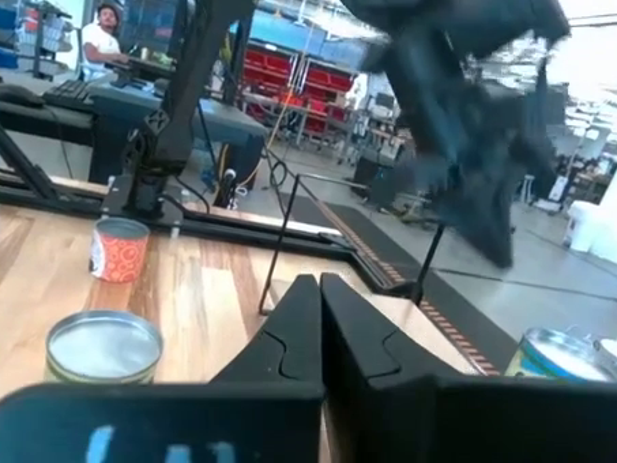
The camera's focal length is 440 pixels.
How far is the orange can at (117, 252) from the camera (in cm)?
54.6
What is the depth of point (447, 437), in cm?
4.2
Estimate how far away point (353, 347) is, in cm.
7.0
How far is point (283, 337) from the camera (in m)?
0.071
